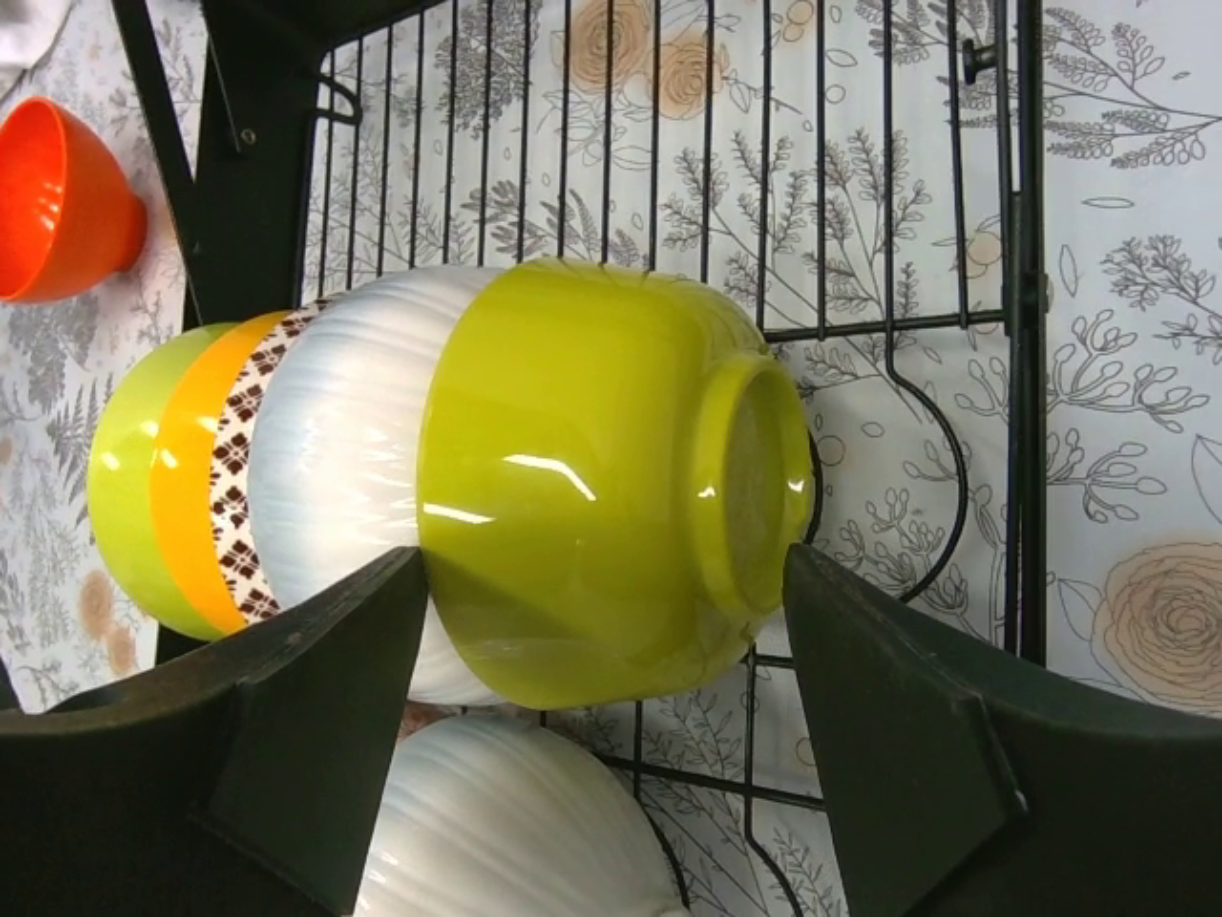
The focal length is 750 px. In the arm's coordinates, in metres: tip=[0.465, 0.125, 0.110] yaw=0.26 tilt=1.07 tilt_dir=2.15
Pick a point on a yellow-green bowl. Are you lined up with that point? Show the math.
Yellow-green bowl: at (617, 488)
Where the gripper would land if lowered vertically: (604, 563)
Gap right in the picture ≈ 0.013 m
Gap up in the picture ≈ 0.013 m
Picture right, in the arm's axes = (cos(yaw), sin(yaw)) = (cos(0.26), sin(0.26)) = (0.966, 0.257)
Picture up, in the arm's axes = (-sin(yaw), cos(yaw)) = (-0.257, 0.966)
Move = gap right × picture right + gap up × picture up = 0.013 × (0.966, 0.257) + 0.013 × (-0.257, 0.966) = (0.009, 0.016) m
Target = tip + move = (0.465, 0.125) + (0.009, 0.016) = (0.474, 0.141) m
Distance to move = √(0.009² + 0.016²) = 0.018 m
Lined up (within 0.02 m)? 0.018 < 0.02, so yes
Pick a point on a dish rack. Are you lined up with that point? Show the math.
Dish rack: at (277, 104)
Where the gripper would land if lowered vertically: (604, 563)
Gap right in the picture ≈ -0.190 m
Gap up in the picture ≈ 0.186 m
Picture right, in the arm's axes = (cos(yaw), sin(yaw)) = (cos(0.26), sin(0.26)) = (0.966, 0.257)
Picture up, in the arm's axes = (-sin(yaw), cos(yaw)) = (-0.257, 0.966)
Move = gap right × picture right + gap up × picture up = -0.190 × (0.966, 0.257) + 0.186 × (-0.257, 0.966) = (-0.231, 0.131) m
Target = tip + move = (0.465, 0.125) + (-0.231, 0.131) = (0.234, 0.256) m
Distance to move = √((-0.231)² + 0.131²) = 0.266 m
Lined up (within 0.02 m)? 0.266 ≥ 0.02, so no
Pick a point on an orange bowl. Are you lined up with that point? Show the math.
Orange bowl: at (73, 224)
Where the gripper would land if lowered vertically: (604, 563)
Gap right in the picture ≈ -0.351 m
Gap up in the picture ≈ 0.170 m
Picture right, in the arm's axes = (cos(yaw), sin(yaw)) = (cos(0.26), sin(0.26)) = (0.966, 0.257)
Picture up, in the arm's axes = (-sin(yaw), cos(yaw)) = (-0.257, 0.966)
Move = gap right × picture right + gap up × picture up = -0.351 × (0.966, 0.257) + 0.170 × (-0.257, 0.966) = (-0.383, 0.074) m
Target = tip + move = (0.465, 0.125) + (-0.383, 0.074) = (0.082, 0.199) m
Distance to move = √((-0.383)² + 0.074²) = 0.390 m
Lined up (within 0.02 m)? 0.390 ≥ 0.02, so no
